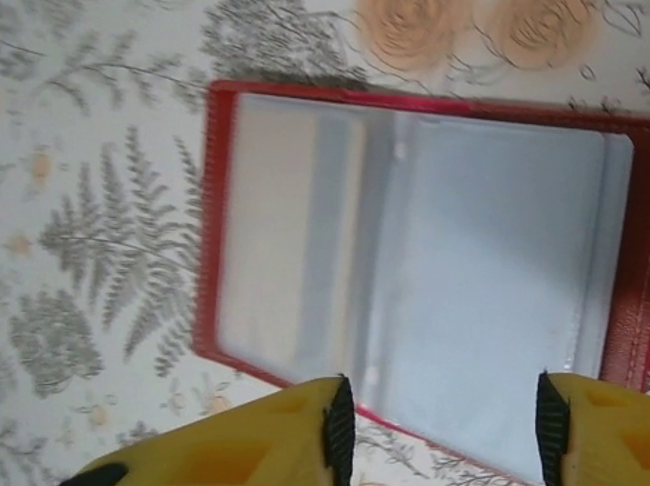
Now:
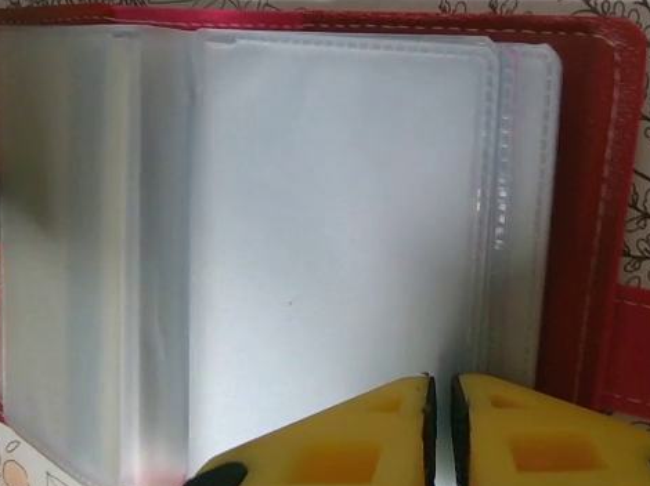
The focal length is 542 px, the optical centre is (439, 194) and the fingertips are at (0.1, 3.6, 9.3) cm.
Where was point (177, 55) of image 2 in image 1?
[392, 128]
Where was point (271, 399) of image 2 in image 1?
[436, 352]
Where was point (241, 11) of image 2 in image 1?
[433, 98]
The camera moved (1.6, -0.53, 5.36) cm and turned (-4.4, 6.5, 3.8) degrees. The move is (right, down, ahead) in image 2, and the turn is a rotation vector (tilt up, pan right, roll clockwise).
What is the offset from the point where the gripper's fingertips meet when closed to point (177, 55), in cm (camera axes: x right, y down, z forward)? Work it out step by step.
Same point in image 1: (392, 128)
Lens distortion: small
Corrected for the turn = (392, 128) rotated by (4.4, -6.5, -3.8) degrees = (322, 89)
Parallax in x = 322 - 177 = 145 px
Pixels from centre = 322 - 439 = -117 px
Depth = (focal length * move right - pixels from centre * move ahead) / parallax = (542 * 1.6 - (-117) * 5.36) / 145 = (867.2 - (-627.12)) / 145 = 1494.32 / 145 = 10.3 cm
Right of the camera = (x - centre x) * depth / focal length = (177 - 439) * 10.3 / 542 = -5.0 cm
Down from the camera = (y - centre y) * depth / focal length = (55 - 194) * 10.3 / 542 = -2.6 cm
Offset = (right, down, depth) - fingertips = (-5.0, -2.6, 10.3) - (0.1, 3.6, 9.3) = (-5.1, -6.2, 1.0) cm
Between the fingers? no
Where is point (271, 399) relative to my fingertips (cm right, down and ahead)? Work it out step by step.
Same point in image 1: (436, 352)
Lens distortion: small
Corrected for the turn = (436, 352) rotated by (4.4, -6.5, -3.8) degrees = (384, 310)
Parallax in x = 384 - 271 = 113 px
Pixels from centre = 384 - 439 = -55 px
Depth = (focal length * move right - pixels from centre * move ahead) / parallax = (542 * 1.6 - (-55) * 5.36) / 113 = (867.2 - (-294.8)) / 113 = 1162 / 113 = 10.3 cm
Right of the camera = (x - centre x) * depth / focal length = (271 - 439) * 10.3 / 542 = -3.2 cm
Down from the camera = (y - centre y) * depth / focal length = (399 - 194) * 10.3 / 542 = 3.9 cm
Offset = (right, down, depth) - fingertips = (-3.2, 3.9, 10.3) - (0.1, 3.6, 9.3) = (-3.3, 0.3, 1.0) cm
Between the fingers? maybe
